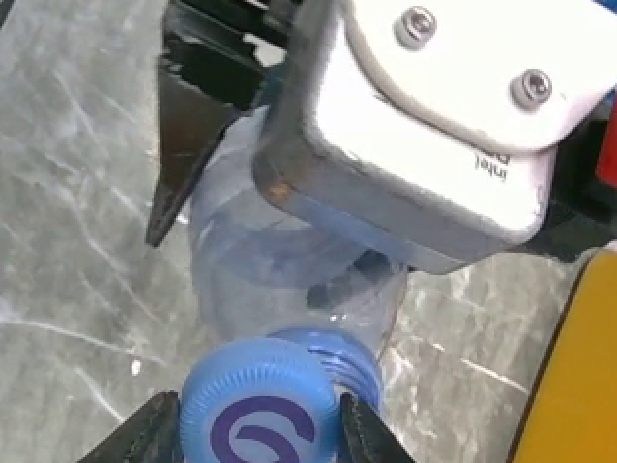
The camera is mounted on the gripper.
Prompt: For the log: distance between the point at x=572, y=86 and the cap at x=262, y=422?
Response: approx. 3.1 inches

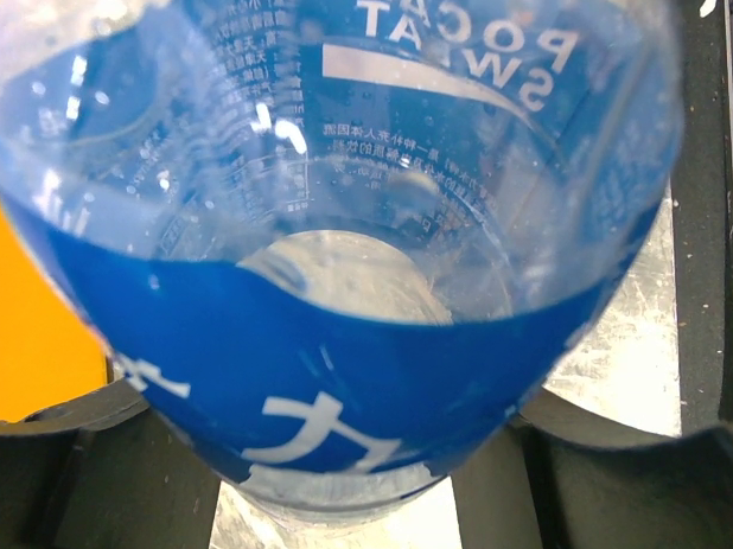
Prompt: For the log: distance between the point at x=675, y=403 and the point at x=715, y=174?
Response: approx. 5.0 inches

